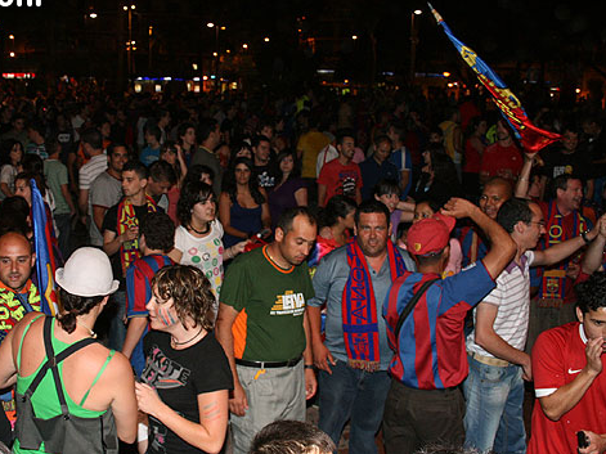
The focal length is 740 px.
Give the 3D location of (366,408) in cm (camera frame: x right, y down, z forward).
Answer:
(46, 134, 545)

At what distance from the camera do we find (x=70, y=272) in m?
3.36

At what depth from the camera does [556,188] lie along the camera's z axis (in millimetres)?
6934

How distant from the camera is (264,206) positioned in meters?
8.01

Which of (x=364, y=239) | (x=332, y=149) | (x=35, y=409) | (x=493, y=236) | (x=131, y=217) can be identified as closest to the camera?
(x=35, y=409)

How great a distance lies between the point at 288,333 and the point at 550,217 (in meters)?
3.23

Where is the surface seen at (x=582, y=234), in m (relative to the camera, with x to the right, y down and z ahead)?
(2.38, 0.07, 6.43)

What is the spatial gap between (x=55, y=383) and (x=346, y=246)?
2.73 meters

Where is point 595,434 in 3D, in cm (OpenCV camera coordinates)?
(152, 108, 390)

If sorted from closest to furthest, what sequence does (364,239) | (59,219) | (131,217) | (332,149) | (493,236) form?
(493,236) → (364,239) → (131,217) → (59,219) → (332,149)

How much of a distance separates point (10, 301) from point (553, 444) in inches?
131

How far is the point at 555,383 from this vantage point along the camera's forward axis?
3988mm

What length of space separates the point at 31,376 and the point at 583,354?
2.84 m

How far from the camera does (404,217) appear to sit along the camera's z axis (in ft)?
26.1

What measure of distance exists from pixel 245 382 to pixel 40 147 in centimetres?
805

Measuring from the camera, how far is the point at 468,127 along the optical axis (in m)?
15.9

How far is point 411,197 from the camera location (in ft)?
32.1

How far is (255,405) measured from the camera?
15.9 ft

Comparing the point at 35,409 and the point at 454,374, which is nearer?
the point at 35,409

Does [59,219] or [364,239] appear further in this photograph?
[59,219]

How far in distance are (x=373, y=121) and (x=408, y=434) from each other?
53.9 feet

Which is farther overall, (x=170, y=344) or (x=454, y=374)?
(x=454, y=374)

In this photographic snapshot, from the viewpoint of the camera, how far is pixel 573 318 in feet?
22.7
